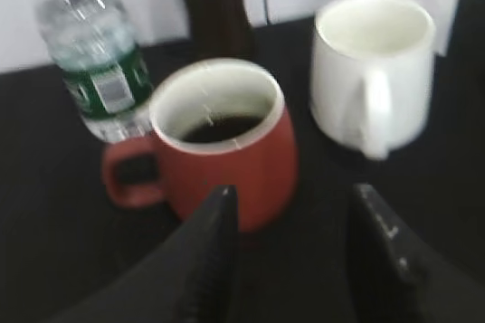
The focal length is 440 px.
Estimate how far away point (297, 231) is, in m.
0.282
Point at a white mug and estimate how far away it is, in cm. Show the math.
Pixel: (373, 64)
Opposite edges: (312, 71), (432, 79)
Size in the image = √((432 - 312)² + (79 - 71)²) = 120 px
Real size ≈ 8.3 cm
Distance from the camera = focal length × real size / size in the image = 440 × 8.3 / 120 = 30.4 cm
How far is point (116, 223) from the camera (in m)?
0.296
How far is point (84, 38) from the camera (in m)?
0.295
